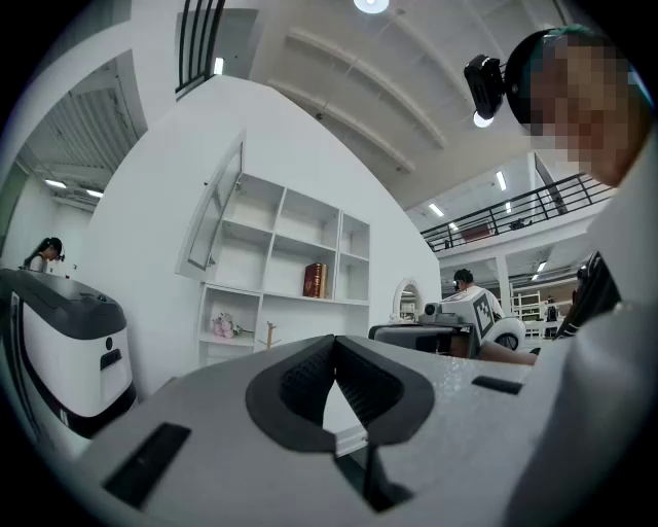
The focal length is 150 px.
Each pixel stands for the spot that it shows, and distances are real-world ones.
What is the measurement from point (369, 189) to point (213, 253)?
1649 mm

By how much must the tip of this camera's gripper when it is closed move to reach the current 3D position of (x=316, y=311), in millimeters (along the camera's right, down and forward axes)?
(-122, 305, 949)

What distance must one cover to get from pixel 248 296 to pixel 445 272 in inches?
195.83

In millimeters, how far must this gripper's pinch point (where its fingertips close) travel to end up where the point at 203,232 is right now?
605

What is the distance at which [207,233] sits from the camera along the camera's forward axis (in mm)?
499

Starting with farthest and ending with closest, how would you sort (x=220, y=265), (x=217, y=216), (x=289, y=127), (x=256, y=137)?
(x=289, y=127)
(x=256, y=137)
(x=220, y=265)
(x=217, y=216)

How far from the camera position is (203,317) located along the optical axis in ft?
1.838

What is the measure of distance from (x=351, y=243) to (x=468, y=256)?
3647 millimetres

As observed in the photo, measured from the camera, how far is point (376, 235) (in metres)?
1.553

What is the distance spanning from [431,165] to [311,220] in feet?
18.213

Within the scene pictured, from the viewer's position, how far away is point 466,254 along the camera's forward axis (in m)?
3.136

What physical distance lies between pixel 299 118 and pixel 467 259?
14.289 feet

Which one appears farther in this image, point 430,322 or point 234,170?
point 234,170

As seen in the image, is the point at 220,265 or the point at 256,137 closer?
the point at 220,265

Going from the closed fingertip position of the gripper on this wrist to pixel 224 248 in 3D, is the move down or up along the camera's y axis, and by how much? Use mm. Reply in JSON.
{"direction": "up", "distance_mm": 128}

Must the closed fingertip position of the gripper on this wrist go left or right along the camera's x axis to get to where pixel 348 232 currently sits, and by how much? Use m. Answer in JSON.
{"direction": "right", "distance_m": 0.122}

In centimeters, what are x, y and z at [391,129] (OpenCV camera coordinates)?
(174.2, -389.6, 359.5)

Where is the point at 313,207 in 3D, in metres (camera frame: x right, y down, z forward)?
(-0.134, -0.374, 1.045)

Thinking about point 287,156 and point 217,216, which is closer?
point 217,216

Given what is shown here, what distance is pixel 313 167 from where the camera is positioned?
1.307 metres

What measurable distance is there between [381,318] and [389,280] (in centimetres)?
38.8

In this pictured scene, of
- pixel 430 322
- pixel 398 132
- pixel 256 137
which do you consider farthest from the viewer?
pixel 398 132

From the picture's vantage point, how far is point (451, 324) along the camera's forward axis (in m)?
0.164

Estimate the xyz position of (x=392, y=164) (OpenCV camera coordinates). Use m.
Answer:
(2.087, -3.368, 4.687)

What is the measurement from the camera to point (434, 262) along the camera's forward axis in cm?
218.9

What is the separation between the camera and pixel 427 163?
4371mm

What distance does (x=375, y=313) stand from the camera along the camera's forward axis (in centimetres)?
133.3
